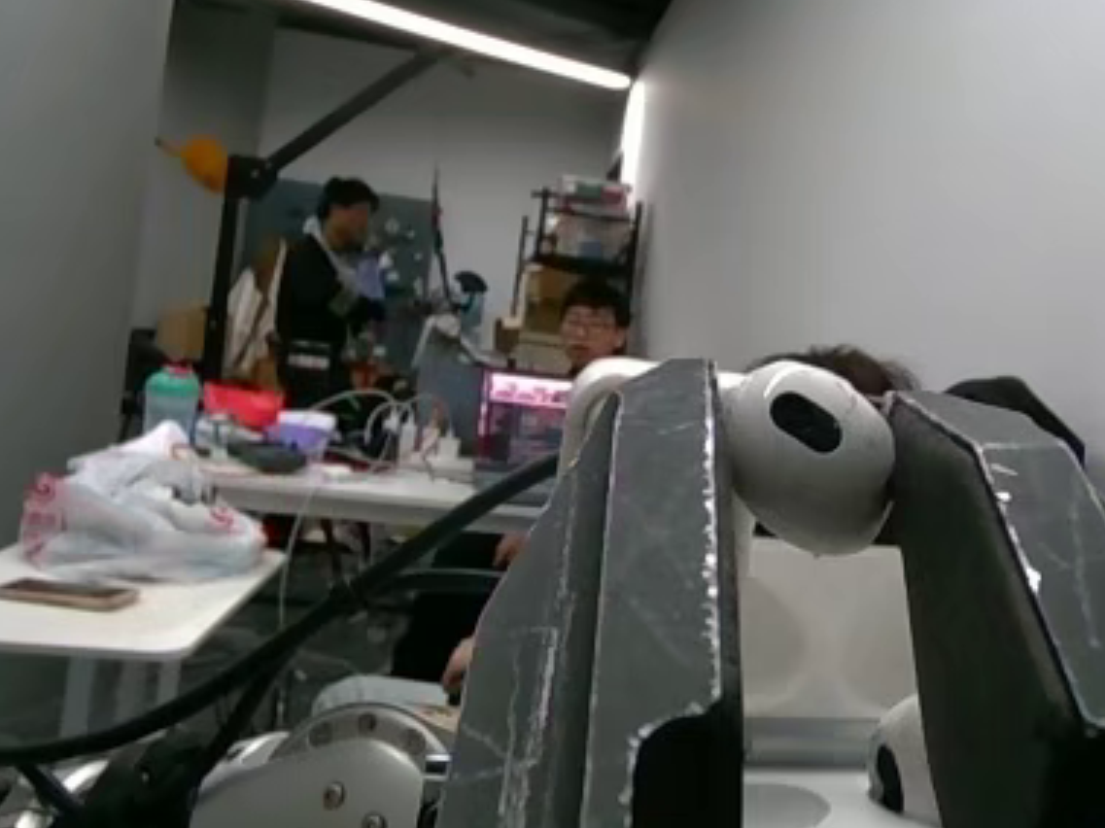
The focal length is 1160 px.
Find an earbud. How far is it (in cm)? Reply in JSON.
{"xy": [811, 459], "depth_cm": 9.3}
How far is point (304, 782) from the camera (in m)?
0.25
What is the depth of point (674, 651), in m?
0.06
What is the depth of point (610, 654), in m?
0.06
